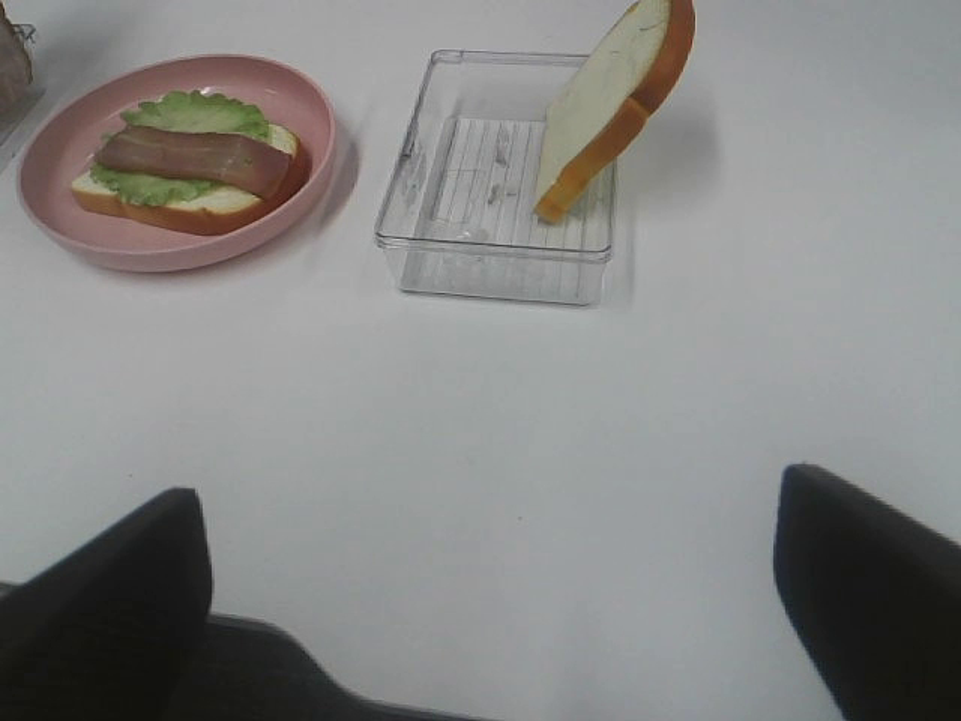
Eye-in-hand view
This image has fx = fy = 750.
Query: Suppose a straight sweep across the picture passes the bread slice at column 602, row 108 and then the bacon at column 231, row 158. Does it end on the left or right side?
Result: Left.
Query: If I nudge the bacon at column 231, row 158 away from the bread slice at column 602, row 108, which way does it travel in the photo, right or left?
Result: Left.
